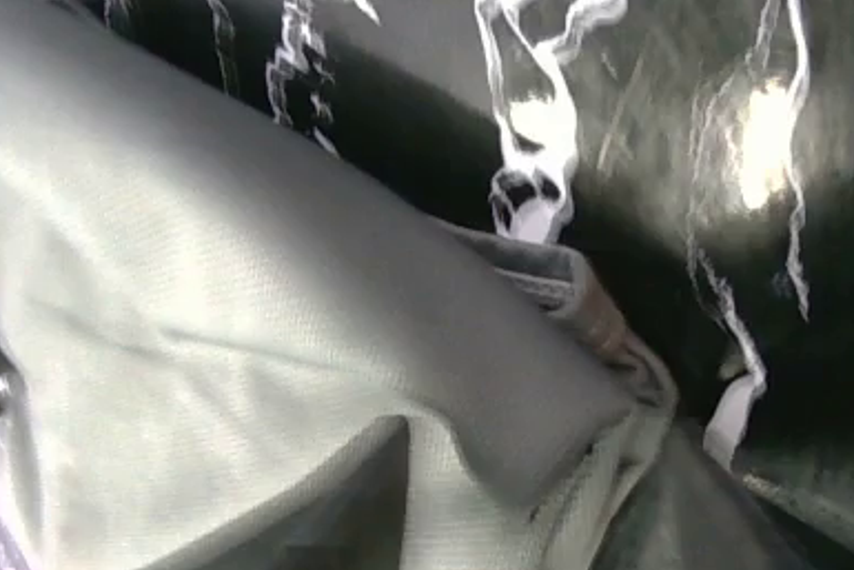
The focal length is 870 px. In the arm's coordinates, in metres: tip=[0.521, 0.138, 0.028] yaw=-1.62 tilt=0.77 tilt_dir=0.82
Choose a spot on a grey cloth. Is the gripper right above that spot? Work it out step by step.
Grey cloth: pixel (231, 322)
Spot straight below the gripper: (537, 433)
Error right in the picture ≈ -0.067 m
Error up in the picture ≈ 0.009 m
Picture right, in the arm's axes = (cos(yaw), sin(yaw)) = (cos(-1.62), sin(-1.62)) = (-0.049, -0.999)
Picture up, in the arm's axes = (-sin(yaw), cos(yaw)) = (0.999, -0.049)
Move = error right · picture right + error up · picture up = -0.067 · (-0.049, -0.999) + 0.009 · (0.999, -0.049) = (0.012, 0.066) m
Target = tip + move = (0.521, 0.138) + (0.012, 0.066) = (0.533, 0.204) m
Length of the move = √(0.012² + 0.066²) = 0.067 m
Lined up (within 0.02 m)? 0.067 ≥ 0.02, so no
